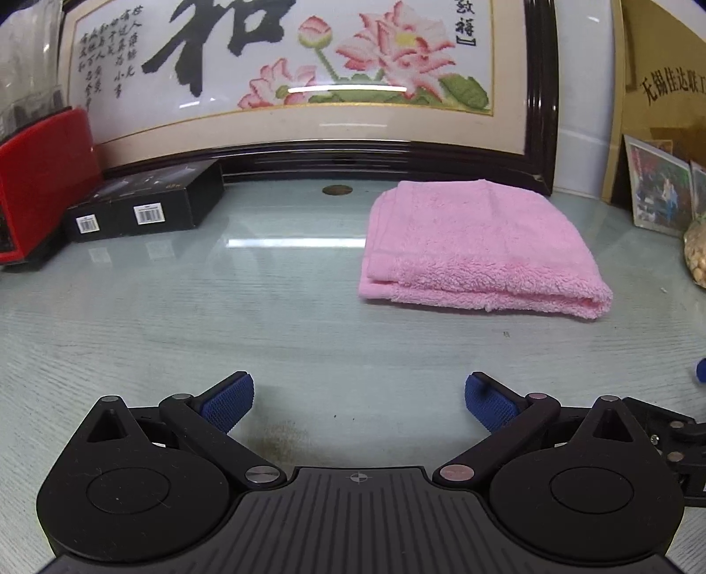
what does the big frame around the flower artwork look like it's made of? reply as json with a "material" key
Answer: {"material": "dark glossy wood"}
Estimate the distance between the camera and the surface at (293, 227). [meters]
Answer: 0.281
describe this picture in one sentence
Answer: a black gripper with blue pads on its fingertips is open over a pale tabletop, with some folded cloth, a black box, a red object and framed artwork with flowers and chinese characters further back.
how far behind the surface at (550, 416), depth-wise, is the surface at (168, 285) in meters?
Answer: 0.140
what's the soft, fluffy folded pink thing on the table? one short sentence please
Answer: it's a folded towel.
If you measured straight from the surface at (86, 368) to the pink towel at (476, 247) with a ruler, what would you get in meters?
Answer: 0.265
